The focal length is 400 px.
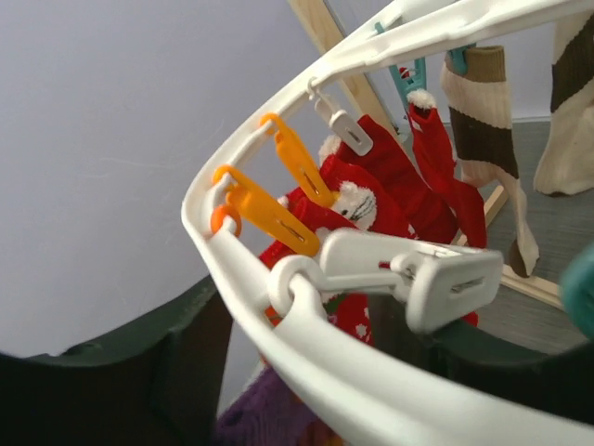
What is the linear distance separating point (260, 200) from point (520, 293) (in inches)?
18.21

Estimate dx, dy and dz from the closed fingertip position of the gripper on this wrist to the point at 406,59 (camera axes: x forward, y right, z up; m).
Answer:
(0.038, 0.050, 0.097)

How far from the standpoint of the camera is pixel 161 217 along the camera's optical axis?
61.2cm

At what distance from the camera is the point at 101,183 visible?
1.816ft

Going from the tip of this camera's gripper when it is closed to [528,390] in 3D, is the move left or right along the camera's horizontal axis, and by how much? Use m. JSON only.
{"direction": "right", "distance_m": 0.026}

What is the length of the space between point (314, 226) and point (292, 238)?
18 mm

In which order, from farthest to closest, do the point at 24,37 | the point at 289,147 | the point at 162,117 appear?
the point at 162,117 > the point at 24,37 > the point at 289,147

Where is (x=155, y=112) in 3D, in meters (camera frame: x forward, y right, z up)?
(0.585, -0.204, 0.159)

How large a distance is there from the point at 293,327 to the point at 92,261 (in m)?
0.55

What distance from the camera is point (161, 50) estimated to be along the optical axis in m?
0.58

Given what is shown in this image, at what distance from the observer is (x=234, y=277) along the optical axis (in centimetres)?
11.2

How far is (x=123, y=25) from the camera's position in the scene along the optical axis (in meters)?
0.54

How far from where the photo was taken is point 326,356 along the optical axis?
0.07 meters

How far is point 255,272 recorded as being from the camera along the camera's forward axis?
0.365 feet

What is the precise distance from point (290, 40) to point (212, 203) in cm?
63.2

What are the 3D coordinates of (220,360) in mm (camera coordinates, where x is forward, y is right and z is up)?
(125, -24, -43)

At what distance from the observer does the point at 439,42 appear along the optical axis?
0.556 ft

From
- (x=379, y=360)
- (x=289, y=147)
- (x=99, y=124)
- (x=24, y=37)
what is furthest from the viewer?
(x=99, y=124)

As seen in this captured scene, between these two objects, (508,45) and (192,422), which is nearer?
(192,422)

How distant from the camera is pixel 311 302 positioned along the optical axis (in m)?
0.09

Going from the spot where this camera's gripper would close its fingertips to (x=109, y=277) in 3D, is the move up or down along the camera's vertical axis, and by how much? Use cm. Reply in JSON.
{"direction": "down", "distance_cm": 5.8}

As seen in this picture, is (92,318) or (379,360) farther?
(92,318)

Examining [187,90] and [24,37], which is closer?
[24,37]

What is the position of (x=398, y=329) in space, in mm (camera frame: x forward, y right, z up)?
(102, 26, -27)

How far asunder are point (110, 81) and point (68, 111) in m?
0.07

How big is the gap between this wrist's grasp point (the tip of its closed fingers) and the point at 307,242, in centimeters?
5.1

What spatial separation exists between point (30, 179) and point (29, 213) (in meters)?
0.04
